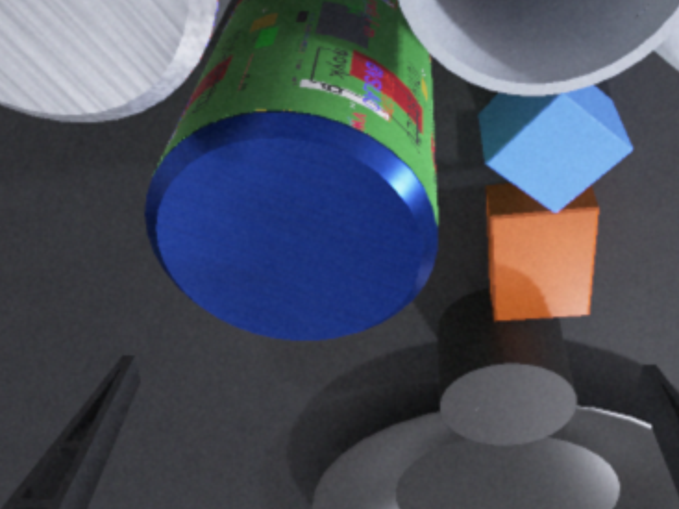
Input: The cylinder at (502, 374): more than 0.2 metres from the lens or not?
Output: yes
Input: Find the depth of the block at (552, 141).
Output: Depth: 0.229 metres.
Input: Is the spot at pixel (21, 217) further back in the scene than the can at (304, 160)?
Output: yes
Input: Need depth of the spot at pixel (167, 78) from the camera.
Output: That's 0.130 metres.
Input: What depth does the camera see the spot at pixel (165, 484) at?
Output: I'd say 0.468 metres.
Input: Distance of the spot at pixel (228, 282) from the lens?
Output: Looks like 0.180 metres.
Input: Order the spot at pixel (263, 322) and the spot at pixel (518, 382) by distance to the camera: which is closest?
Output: The spot at pixel (263, 322).
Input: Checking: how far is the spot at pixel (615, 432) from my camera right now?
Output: Approximately 0.367 metres.
